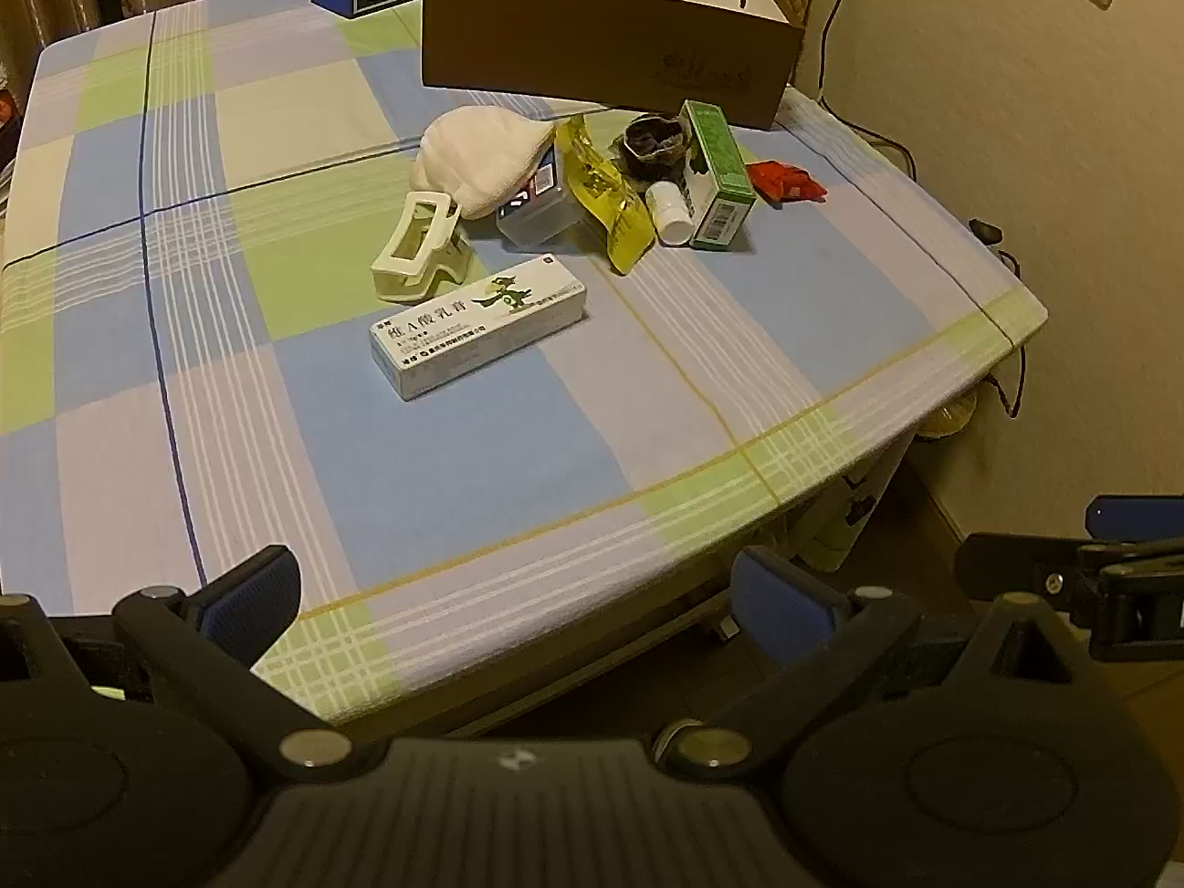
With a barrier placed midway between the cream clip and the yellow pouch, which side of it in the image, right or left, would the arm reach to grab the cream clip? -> left
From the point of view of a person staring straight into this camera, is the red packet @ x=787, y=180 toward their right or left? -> left
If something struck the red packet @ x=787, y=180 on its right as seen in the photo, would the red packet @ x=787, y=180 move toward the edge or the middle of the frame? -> the middle
